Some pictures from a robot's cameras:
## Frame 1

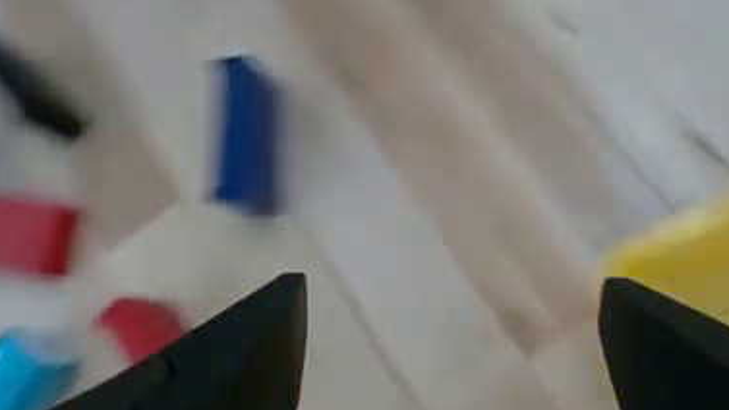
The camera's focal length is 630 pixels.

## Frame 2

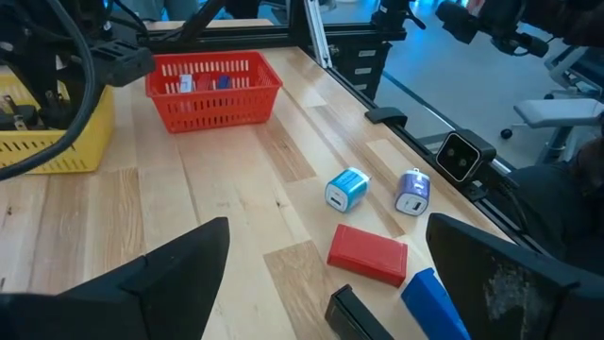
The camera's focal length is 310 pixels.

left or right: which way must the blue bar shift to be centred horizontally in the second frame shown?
Left.
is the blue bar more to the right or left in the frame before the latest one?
Left.
